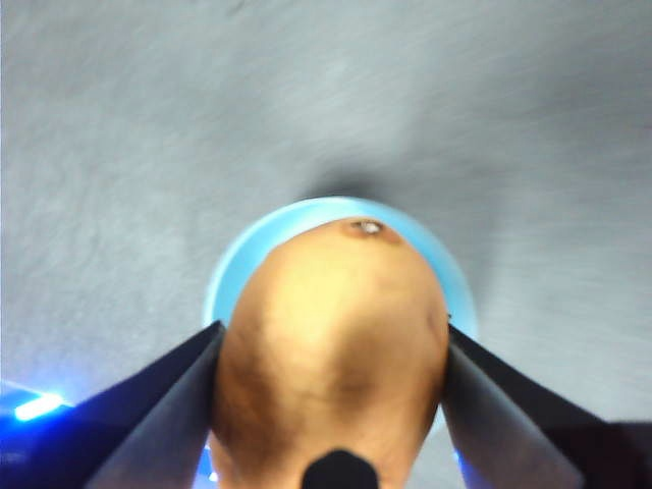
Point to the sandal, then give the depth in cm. no sandal in view
Point (159, 459) and point (36, 146): how much farther off is the second one in cm? 18.6
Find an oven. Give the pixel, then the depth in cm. no oven visible
Is a blue bowl in the frame? Yes or no? yes
